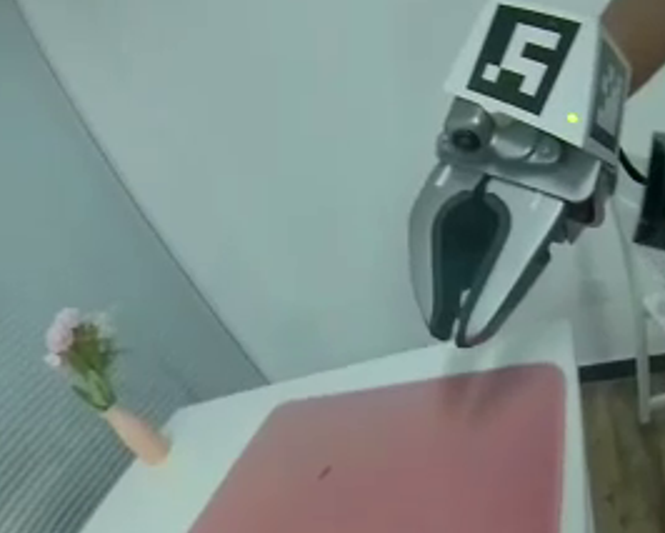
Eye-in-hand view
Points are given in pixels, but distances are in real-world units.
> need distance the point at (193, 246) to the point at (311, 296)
Approximately 17 inches
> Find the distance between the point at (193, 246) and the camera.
Approximately 50 inches
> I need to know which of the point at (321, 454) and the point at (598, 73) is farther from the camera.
The point at (321, 454)
